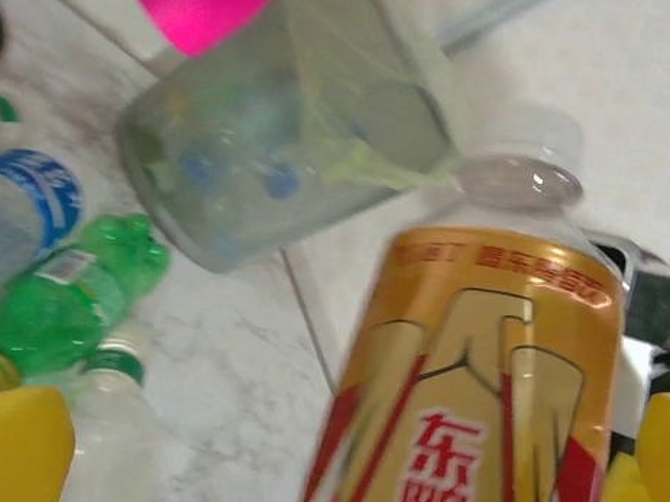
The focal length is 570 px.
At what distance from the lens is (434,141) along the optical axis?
47.9 centimetres

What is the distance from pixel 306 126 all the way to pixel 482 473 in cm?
41.6

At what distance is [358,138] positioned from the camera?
0.480m

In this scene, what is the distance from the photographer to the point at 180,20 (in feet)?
1.238

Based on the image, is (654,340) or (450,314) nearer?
(450,314)

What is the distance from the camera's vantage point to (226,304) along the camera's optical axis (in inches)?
23.71

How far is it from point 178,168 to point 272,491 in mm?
306

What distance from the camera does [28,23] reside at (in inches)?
19.95

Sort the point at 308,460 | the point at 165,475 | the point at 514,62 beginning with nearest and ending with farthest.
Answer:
the point at 165,475, the point at 308,460, the point at 514,62

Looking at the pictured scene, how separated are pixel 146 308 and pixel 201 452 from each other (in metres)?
0.123

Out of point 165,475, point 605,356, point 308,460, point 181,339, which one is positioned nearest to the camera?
point 605,356

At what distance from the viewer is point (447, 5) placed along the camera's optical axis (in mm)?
808

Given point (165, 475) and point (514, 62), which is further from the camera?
point (514, 62)

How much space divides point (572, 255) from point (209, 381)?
0.437 m

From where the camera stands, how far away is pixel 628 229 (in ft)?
2.266

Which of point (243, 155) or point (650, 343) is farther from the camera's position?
point (243, 155)

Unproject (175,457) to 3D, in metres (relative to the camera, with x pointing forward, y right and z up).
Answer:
(0.415, -0.116, -0.151)

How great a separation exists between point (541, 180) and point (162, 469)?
354 mm

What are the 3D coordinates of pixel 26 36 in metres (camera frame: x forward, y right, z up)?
(0.495, -0.269, 0.187)

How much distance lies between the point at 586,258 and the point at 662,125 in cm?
72.1

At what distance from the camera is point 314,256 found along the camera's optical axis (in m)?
0.871

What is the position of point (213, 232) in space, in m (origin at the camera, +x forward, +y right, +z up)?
(0.559, -0.119, 0.019)

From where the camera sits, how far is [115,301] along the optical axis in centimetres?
34.1
